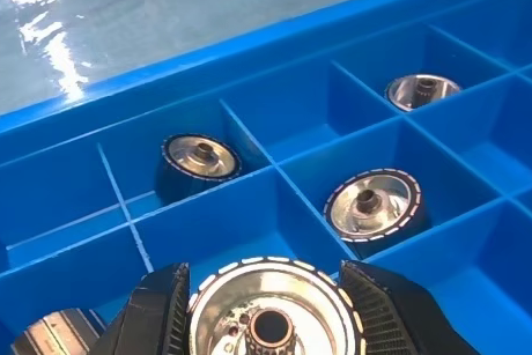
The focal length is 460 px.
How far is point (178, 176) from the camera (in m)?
0.181
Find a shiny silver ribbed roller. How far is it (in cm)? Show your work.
Location: (276, 344)
Edges: (186, 353), (364, 353)
Span in the image = 364 − 186 = 178 px
Actual span ≈ 3.4 cm
Distance from the camera = focal length × actual span ÷ span in the image = 460 × 3.4 ÷ 178 = 8.8 cm
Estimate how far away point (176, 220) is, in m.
0.165
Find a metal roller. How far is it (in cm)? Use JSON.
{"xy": [199, 162], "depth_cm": 18.7}
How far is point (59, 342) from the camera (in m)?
0.135
